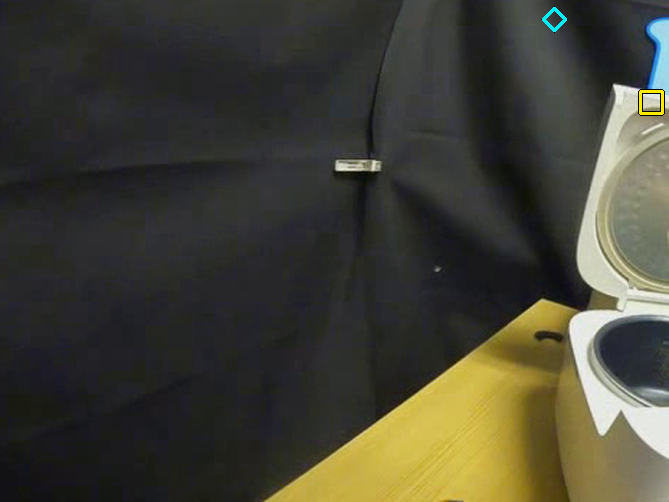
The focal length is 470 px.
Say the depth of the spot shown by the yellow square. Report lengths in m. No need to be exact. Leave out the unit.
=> 0.32
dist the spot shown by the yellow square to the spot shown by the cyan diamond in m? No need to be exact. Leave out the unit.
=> 0.55
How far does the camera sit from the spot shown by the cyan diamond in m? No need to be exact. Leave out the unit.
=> 0.72
